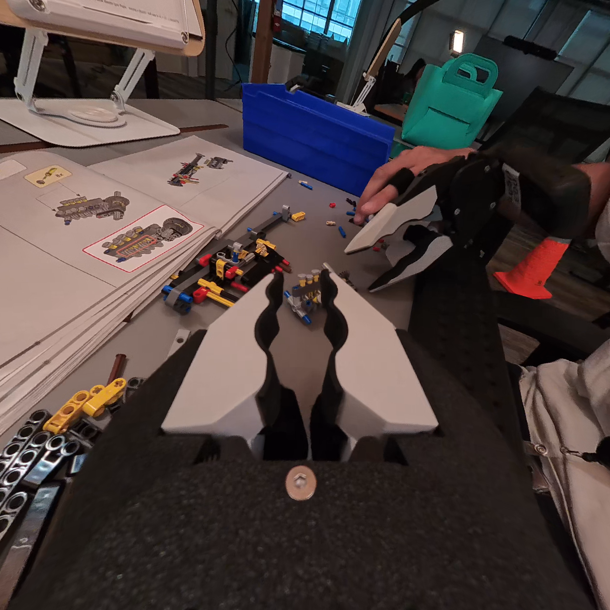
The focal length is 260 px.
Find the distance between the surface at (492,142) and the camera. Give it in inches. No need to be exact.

46 in

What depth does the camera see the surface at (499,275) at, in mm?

1997 mm

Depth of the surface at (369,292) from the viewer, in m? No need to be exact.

0.30 m

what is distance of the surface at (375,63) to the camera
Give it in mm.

1209 mm

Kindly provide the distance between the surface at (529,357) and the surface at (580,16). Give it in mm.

7989 mm

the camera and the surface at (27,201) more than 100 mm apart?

Yes

